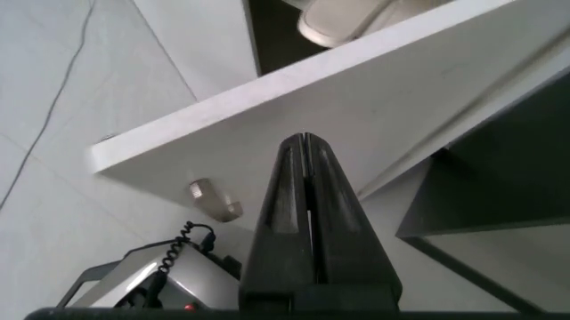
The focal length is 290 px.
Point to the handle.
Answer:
(214, 200)

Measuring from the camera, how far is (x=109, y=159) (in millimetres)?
198
